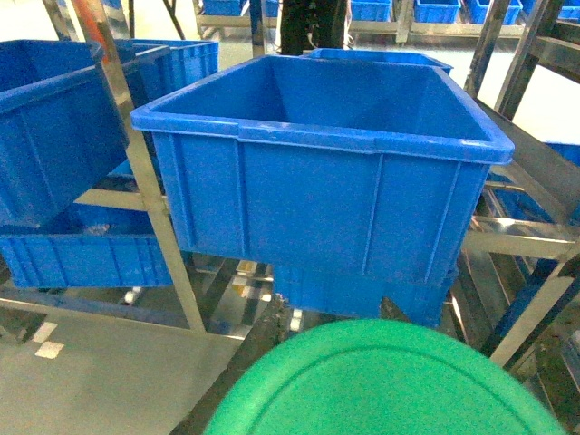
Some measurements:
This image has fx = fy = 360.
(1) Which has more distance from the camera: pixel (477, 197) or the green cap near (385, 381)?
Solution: pixel (477, 197)
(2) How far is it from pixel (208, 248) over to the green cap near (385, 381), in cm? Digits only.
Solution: 38.0
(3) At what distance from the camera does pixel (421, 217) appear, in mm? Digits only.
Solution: 349
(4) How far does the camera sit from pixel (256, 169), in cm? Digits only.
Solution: 35.2
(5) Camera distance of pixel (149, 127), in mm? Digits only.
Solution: 343
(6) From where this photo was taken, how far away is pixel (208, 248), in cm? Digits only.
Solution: 43.0
